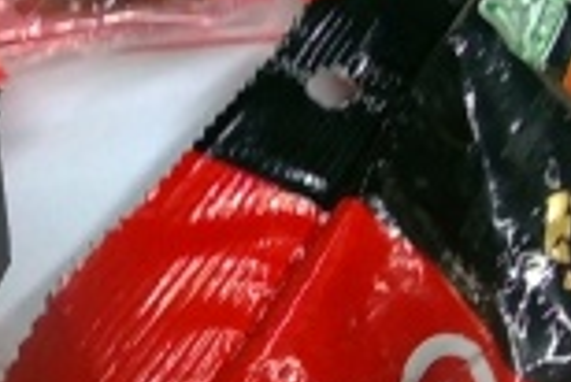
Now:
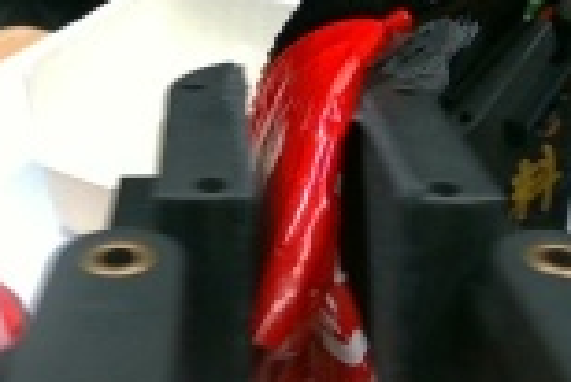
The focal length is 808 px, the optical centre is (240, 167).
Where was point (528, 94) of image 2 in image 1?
moved
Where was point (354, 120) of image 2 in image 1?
moved
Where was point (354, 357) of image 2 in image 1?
moved
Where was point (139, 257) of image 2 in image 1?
on the gripper
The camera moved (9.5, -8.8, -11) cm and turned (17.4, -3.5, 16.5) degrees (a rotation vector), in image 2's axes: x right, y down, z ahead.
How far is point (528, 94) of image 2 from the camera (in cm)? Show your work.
Same point in image 1: it moved, so can't triangulate
Estimated depth ≈ 15.2 cm
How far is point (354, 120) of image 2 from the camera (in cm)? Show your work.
Same point in image 1: it moved, so can't triangulate
Estimated depth ≈ 9.8 cm
